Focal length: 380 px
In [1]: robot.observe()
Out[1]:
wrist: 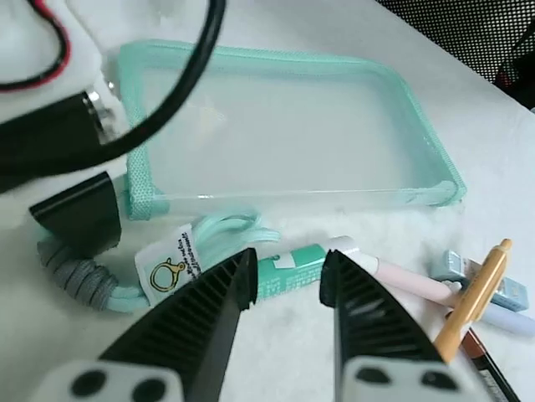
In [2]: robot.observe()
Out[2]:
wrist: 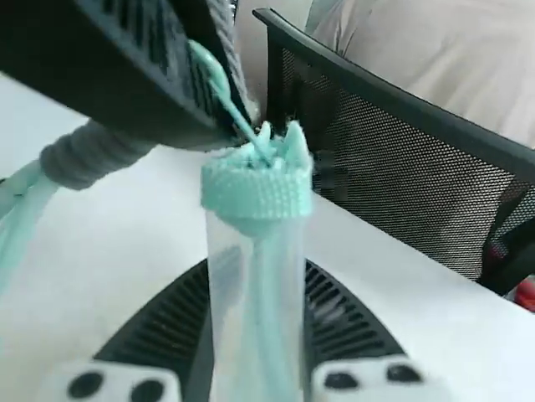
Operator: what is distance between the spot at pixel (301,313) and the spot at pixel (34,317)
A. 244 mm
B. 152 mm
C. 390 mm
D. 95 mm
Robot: A. 244 mm
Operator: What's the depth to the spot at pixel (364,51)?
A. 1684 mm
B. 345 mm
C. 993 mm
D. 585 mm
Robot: D. 585 mm
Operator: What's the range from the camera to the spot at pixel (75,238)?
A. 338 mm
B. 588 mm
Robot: A. 338 mm
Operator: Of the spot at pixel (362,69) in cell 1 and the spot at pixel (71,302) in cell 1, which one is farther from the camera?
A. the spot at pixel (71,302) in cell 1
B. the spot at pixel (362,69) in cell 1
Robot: B. the spot at pixel (362,69) in cell 1
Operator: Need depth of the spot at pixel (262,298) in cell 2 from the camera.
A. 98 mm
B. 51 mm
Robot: A. 98 mm
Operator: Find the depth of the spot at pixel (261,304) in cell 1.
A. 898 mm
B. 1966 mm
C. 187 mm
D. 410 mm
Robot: C. 187 mm
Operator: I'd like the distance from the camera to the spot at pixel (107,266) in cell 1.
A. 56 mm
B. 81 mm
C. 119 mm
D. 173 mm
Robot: D. 173 mm
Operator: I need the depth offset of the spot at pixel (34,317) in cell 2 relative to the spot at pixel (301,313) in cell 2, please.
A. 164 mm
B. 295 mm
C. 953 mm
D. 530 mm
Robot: A. 164 mm
